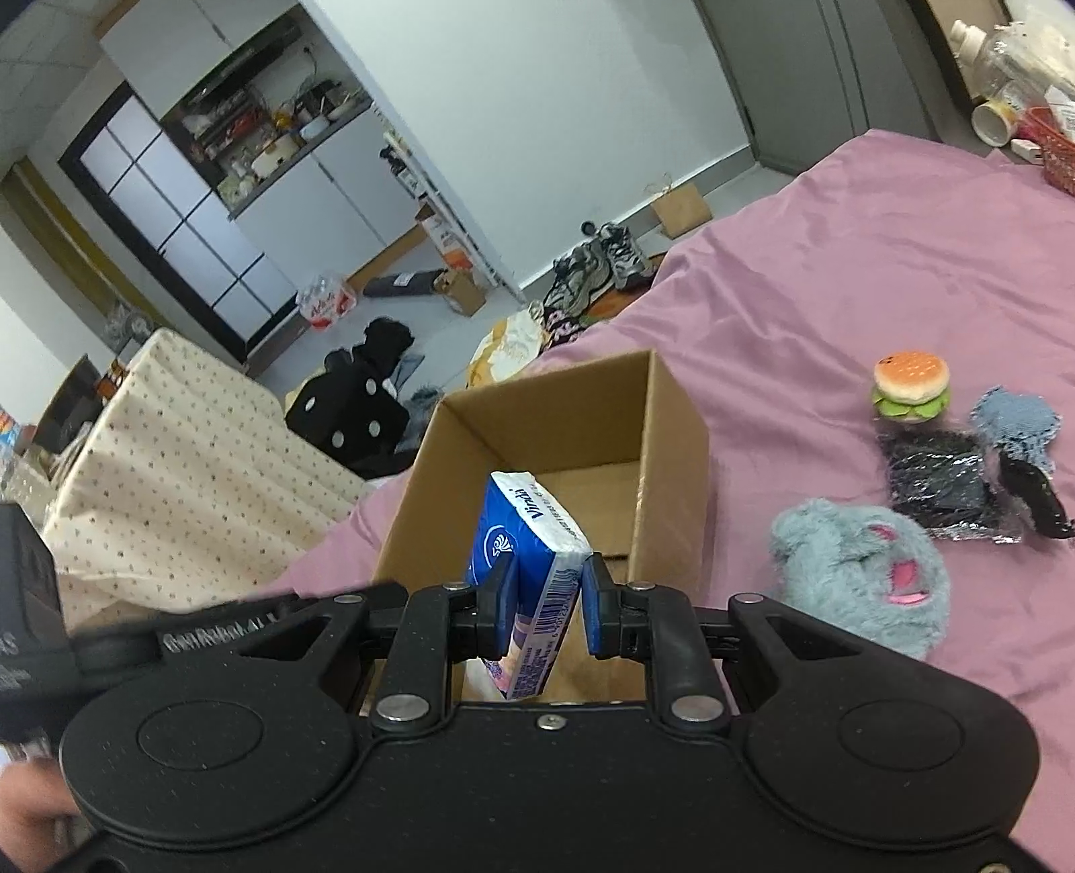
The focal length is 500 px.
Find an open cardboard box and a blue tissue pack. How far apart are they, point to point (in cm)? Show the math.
Open cardboard box: at (679, 430), depth ≈ 24.6 cm
Blue tissue pack: at (521, 538), depth ≈ 14.1 cm
Offset in the image plane ≈ 8.0 cm
Depth offset = 24.6 − 14.1 = 10.5 cm
Straight-line distance = √(offset in the image plane² + depth offset²) = √(8.0² + 10.5²) = 13.2 cm
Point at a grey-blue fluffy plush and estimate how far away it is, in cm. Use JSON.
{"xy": [867, 578], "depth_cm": 17.7}
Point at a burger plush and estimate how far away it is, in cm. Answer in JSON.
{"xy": [912, 387], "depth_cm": 21.8}
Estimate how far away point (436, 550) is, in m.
0.296
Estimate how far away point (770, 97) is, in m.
1.078
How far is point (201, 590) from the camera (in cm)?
47.3
